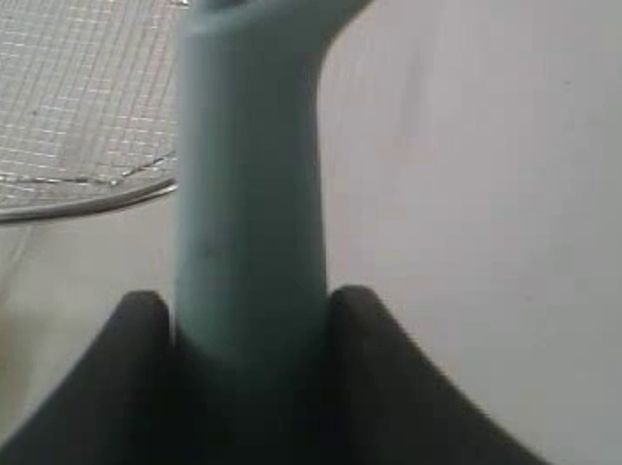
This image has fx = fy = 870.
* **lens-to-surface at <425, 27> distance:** 41 cm
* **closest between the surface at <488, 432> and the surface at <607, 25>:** The surface at <488, 432>
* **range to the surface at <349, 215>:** 37 cm
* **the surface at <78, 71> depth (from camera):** 41 cm
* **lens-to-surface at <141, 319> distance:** 11 cm
